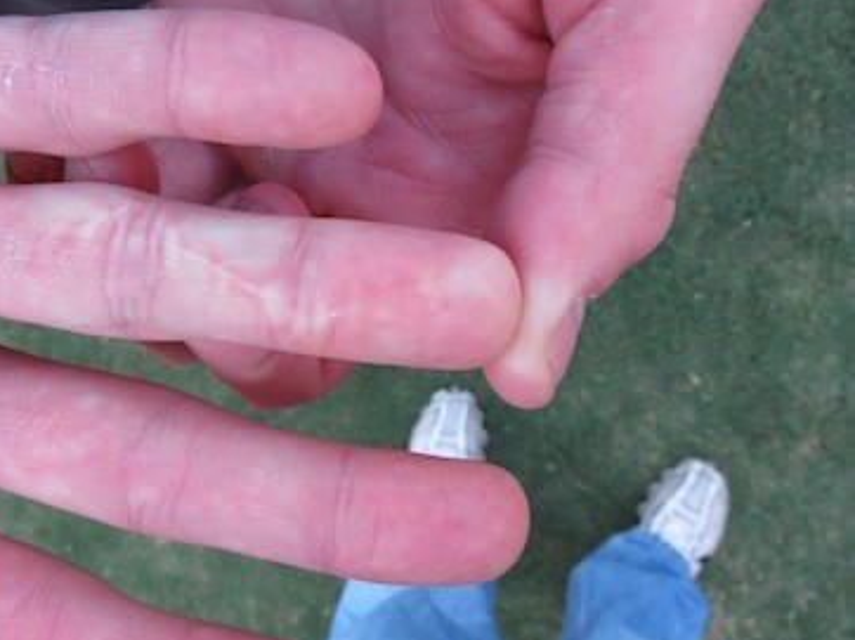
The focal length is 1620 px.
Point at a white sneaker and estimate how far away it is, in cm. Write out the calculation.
Pixel: (688, 511)
Edge pixels: (688, 459), (693, 575)
Size in the image = √((693 − 688)² + (575 − 459)²) = 116 px
True size ≈ 15.0 cm
Distance = focal length × true size / size in the image = 1620 × 15.0 / 116 = 209.5 cm
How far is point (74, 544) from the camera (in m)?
2.35
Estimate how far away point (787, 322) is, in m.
2.08
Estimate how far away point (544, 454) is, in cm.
218.1
